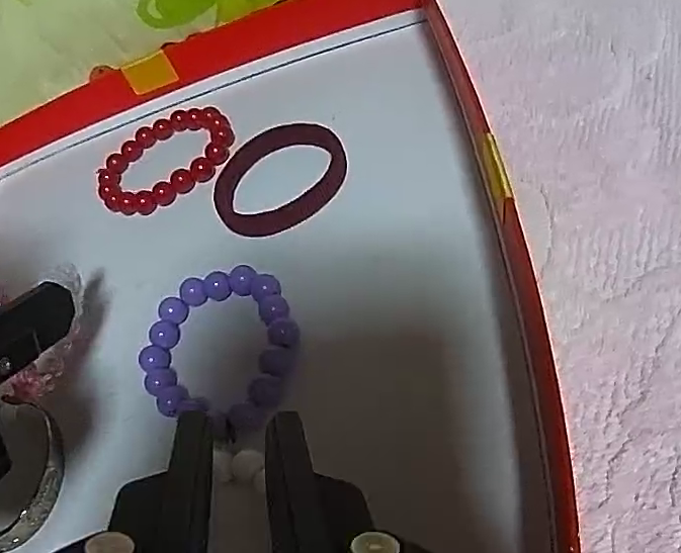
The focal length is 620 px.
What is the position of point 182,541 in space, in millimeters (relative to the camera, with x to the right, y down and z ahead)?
(-21, 37, 79)

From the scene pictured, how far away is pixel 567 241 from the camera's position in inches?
7.45

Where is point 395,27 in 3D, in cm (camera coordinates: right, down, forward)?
(2.7, -11.0, 26.3)

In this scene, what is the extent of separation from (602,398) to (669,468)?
2.8 cm

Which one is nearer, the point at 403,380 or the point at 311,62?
the point at 403,380

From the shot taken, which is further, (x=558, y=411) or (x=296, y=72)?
(x=296, y=72)

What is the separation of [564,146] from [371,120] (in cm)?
7.4

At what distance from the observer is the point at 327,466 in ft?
0.539

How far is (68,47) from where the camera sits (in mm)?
325

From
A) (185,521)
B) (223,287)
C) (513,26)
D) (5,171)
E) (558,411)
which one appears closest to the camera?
(185,521)

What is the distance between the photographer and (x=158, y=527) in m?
0.083

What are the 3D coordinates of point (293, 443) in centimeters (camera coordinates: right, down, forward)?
(-0.8, 3.1, 11.4)

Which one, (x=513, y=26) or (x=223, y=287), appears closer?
(x=223, y=287)

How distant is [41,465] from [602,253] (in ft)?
0.640

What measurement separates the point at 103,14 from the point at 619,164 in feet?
0.920

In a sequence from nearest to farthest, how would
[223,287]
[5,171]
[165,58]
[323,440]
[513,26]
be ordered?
[323,440], [223,287], [513,26], [165,58], [5,171]

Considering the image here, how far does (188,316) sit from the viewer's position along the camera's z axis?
20.6cm

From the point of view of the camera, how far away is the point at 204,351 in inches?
7.72

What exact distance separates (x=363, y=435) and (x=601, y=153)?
0.127 meters

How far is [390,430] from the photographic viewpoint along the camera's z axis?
165 millimetres

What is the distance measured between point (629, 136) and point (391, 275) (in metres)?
0.103

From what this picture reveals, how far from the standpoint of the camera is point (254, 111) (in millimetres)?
260

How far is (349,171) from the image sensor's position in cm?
22.4
